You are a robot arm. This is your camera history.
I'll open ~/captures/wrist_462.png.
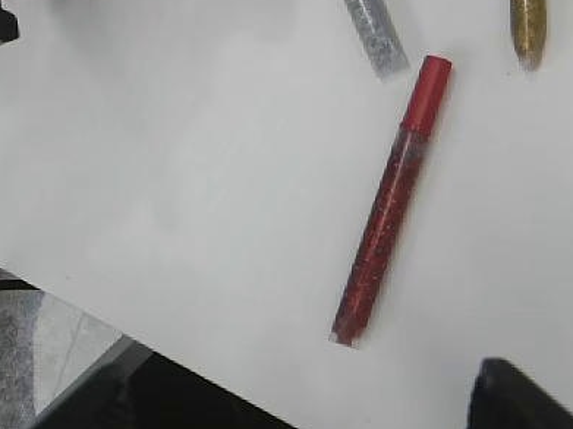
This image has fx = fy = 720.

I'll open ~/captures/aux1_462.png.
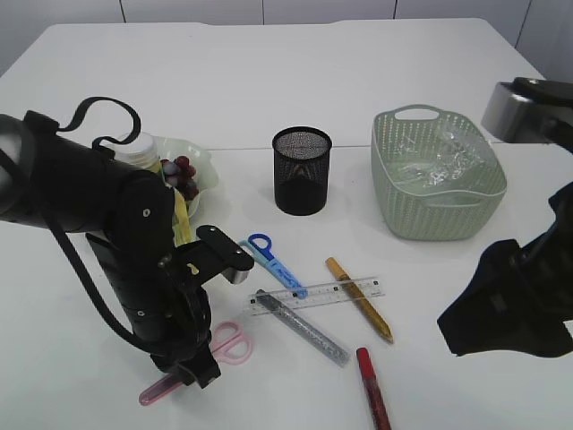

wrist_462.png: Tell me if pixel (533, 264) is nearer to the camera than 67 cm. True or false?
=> True
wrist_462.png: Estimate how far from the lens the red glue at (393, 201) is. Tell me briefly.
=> About 30.7 cm from the camera.
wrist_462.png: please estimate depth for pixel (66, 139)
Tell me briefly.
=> Looks like 37.4 cm.
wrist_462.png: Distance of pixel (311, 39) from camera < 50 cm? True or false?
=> True
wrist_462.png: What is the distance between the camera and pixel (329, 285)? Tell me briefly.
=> Depth: 32.8 cm.
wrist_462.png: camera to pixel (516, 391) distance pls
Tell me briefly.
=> Estimated at 10.2 cm.
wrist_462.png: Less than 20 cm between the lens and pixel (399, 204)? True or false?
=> False
